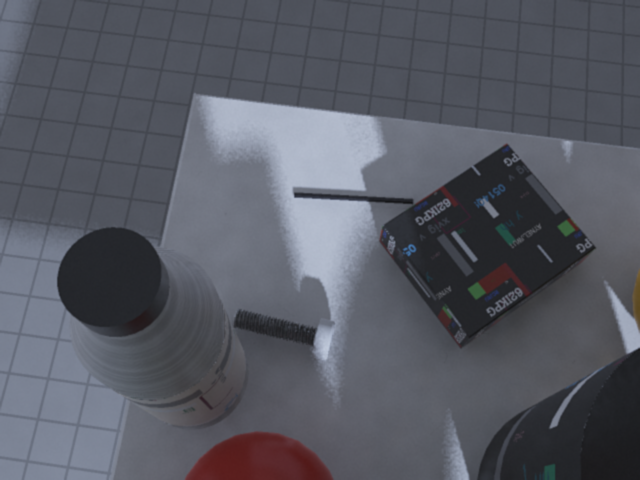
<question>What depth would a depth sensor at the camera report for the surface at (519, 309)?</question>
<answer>39.3 cm</answer>
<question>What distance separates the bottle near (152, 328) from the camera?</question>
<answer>24.4 cm</answer>
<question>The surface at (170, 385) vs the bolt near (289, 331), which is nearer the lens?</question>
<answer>The surface at (170, 385)</answer>
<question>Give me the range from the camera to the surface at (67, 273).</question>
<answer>22.9 cm</answer>
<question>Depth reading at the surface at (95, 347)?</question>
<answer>25.2 cm</answer>
